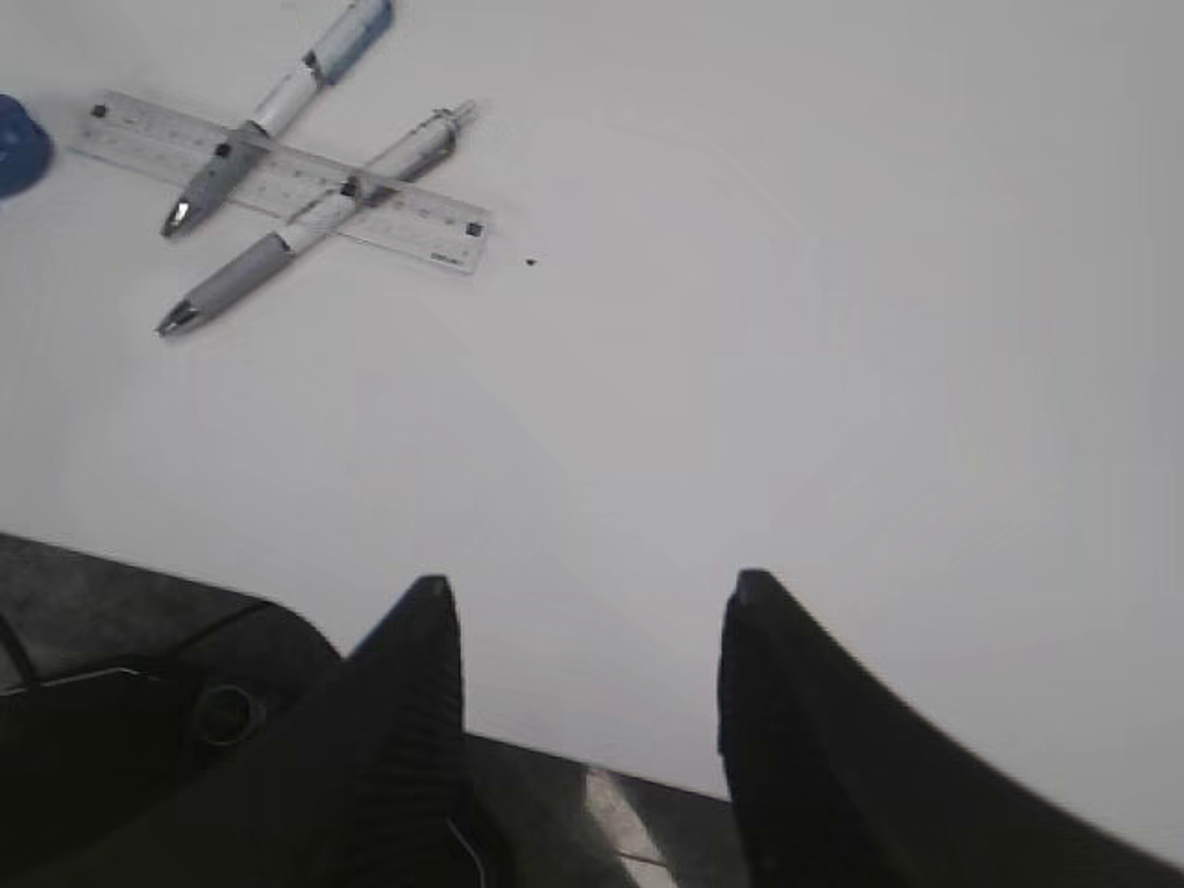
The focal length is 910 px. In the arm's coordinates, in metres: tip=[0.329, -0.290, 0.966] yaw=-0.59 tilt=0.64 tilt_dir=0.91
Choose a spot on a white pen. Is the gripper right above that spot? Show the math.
White pen: at (430, 143)
Spot straight below the gripper: (551, 604)
Error right in the image ≈ -0.046 m
Error up in the image ≈ 0.177 m
Image right, in the arm's axes = (cos(yaw), sin(yaw)) = (cos(-0.59), sin(-0.59)) = (0.831, -0.556)
Image up, in the arm's axes = (-sin(yaw), cos(yaw)) = (0.556, 0.831)
Move = error right · image right + error up · image up = -0.046 · (0.831, -0.556) + 0.177 · (0.556, 0.831) = (0.060, 0.173) m
Target = tip + move = (0.329, -0.290) + (0.060, 0.173) = (0.389, -0.117) m
Distance to move = √(0.060² + 0.173²) = 0.183 m
Lined up (within 0.02 m)? 0.183 ≥ 0.02, so no
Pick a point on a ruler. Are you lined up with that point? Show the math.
Ruler: at (141, 137)
Spot straight below the gripper: (551, 604)
Error right in the image ≈ -0.154 m
Error up in the image ≈ 0.176 m
Image right, in the arm's axes = (cos(yaw), sin(yaw)) = (cos(-0.59), sin(-0.59)) = (0.831, -0.556)
Image up, in the arm's axes = (-sin(yaw), cos(yaw)) = (0.556, 0.831)
Move = error right · image right + error up · image up = -0.154 · (0.831, -0.556) + 0.176 · (0.556, 0.831) = (-0.030, 0.232) m
Target = tip + move = (0.329, -0.290) + (-0.030, 0.232) = (0.299, -0.058) m
Distance to move = √((-0.030)² + 0.232²) = 0.234 m
Lined up (within 0.02 m)? 0.234 ≥ 0.02, so no
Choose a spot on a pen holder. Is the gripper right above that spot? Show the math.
Pen holder: at (26, 148)
Spot straight below the gripper: (551, 604)
Error right in the image ≈ -0.195 m
Error up in the image ≈ 0.170 m
Image right, in the arm's axes = (cos(yaw), sin(yaw)) = (cos(-0.59), sin(-0.59)) = (0.831, -0.556)
Image up, in the arm's axes = (-sin(yaw), cos(yaw)) = (0.556, 0.831)
Move = error right · image right + error up · image up = -0.195 · (0.831, -0.556) + 0.170 · (0.556, 0.831) = (-0.068, 0.250) m
Target = tip + move = (0.329, -0.290) + (-0.068, 0.250) = (0.261, -0.040) m
Distance to move = √((-0.068)² + 0.250²) = 0.259 m
Lined up (within 0.02 m)? 0.259 ≥ 0.02, so no
